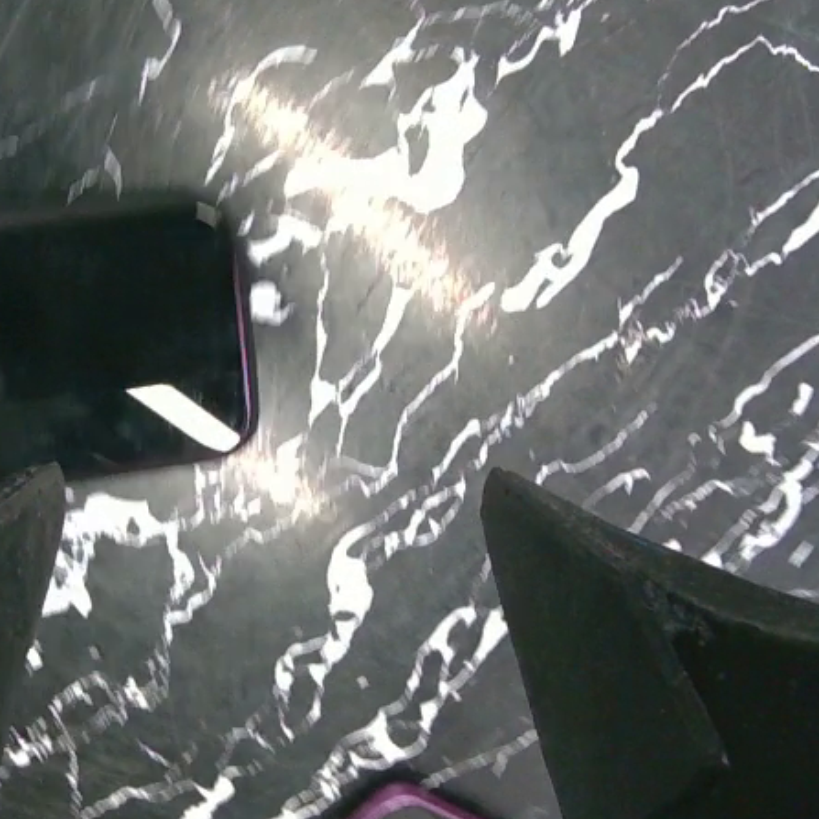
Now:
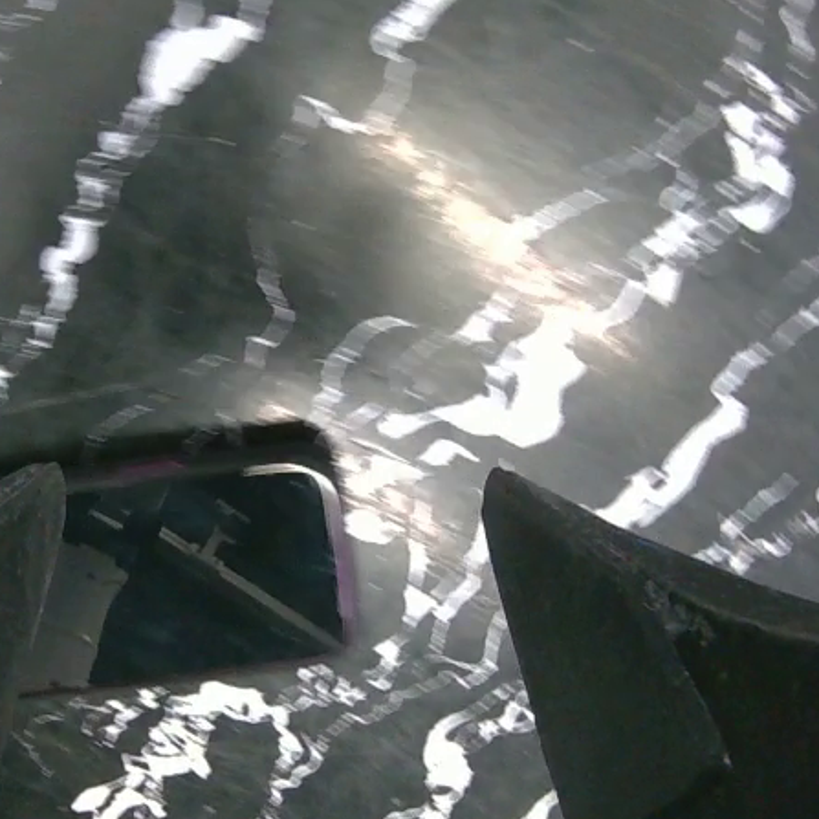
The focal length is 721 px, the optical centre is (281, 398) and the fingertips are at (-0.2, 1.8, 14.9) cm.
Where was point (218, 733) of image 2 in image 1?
[99, 560]
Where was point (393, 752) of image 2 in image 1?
[293, 573]
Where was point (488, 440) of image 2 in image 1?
[394, 205]
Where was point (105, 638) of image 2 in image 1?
out of view
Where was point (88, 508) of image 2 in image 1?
out of view
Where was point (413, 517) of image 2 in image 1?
[318, 292]
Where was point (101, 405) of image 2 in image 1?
out of view
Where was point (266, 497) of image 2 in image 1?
[160, 257]
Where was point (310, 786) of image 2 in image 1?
[204, 619]
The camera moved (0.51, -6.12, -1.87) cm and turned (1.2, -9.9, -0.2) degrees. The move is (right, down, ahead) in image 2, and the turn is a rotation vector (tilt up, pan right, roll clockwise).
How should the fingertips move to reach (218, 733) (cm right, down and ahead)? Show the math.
Match in image 1: (99, 560)
Lens distortion: small
Without the rotation = (99, 560) rotated by (-1.2, 9.9, 0.2) degrees = (226, 571)
Parallax in y = 571 - 733 = -162 px
Pixels from centre = 571 - 398 = 173 px
Depth = (focal length × move down - pixels from centre × move ahead) / parallax = (721 × (-6.12) - 173 × (-1.87)) / (-162) = (-4412.52 - (-323.51)) / (-162) = -4089.01 / (-162) = 25.2 cm
Right of the camera ≈ -2.2 cm
Down from the camera ≈ 11.9 cm
Offset = (right, down, depth) - fingertips = (-2.2, 11.9, 25.2) - (-0.2, 1.8, 14.9) = (-2.0, 10.1, 10.3) cm
Would the fingertips close on that exact spot? no
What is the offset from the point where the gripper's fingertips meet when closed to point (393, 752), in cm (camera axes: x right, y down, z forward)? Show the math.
Match in image 1: (293, 573)
Lens distortion: small
Without the rotation = (293, 573) rotated by (-1.2, 9.9, 0.2) degrees = (419, 593)
Parallax in y = 593 - 752 = -159 px
Pixels from centre = 593 - 398 = 195 px
Depth = (focal length × move down - pixels from centre × move ahead) / parallax = (721 × (-6.12) - 195 × (-1.87)) / (-159) = (-4412.52 - (-364.65)) / (-159) = -4047.87 / (-159) = 25.5 cm
Right of the camera = (x - centre x) × depth / focal length = (393 - 281) × 25.5 / 721 = 4.0 cm
Down from the camera = (y - centre y) × depth / focal length = (752 - 398) × 25.5 / 721 = 12.5 cm
Offset = (right, down, depth) - fingertips = (4.0, 12.5, 25.5) - (-0.2, 1.8, 14.9) = (4.2, 10.7, 10.6) cm
Would the fingertips close on that exact spot? no
